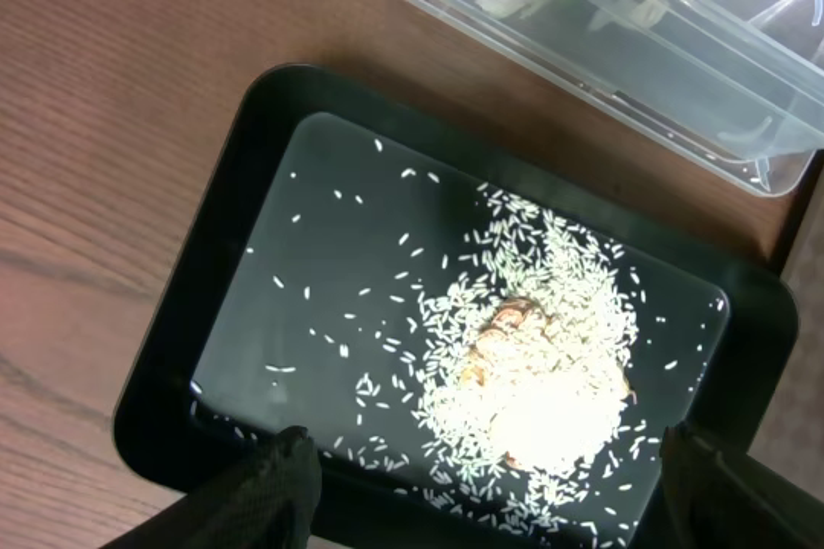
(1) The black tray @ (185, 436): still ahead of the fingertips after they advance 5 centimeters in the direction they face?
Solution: Yep.
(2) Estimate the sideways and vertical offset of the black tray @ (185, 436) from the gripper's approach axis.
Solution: 14 centimeters left, 10 centimeters down.
